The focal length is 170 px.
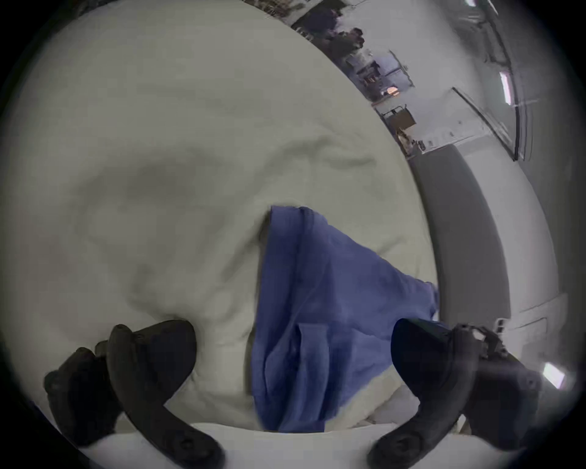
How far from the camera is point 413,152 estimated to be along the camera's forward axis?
11.024 feet

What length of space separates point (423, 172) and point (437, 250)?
2.224 feet

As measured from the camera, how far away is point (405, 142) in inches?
139.37

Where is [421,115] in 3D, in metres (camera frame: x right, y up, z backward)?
(5.288, 4.900, -4.701)

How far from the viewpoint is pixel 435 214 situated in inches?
37.52

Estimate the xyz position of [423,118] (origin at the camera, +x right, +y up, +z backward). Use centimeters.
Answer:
(539.1, 484.7, -477.1)

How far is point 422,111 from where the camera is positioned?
4519 mm

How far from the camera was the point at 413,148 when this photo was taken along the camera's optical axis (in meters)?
3.346

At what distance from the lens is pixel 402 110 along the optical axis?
362.9cm

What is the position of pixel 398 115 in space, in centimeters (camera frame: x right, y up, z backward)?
(313.9, 358.7, -376.4)

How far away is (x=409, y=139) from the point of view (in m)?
3.639

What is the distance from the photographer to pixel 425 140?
5438 mm

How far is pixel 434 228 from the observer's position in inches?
36.66
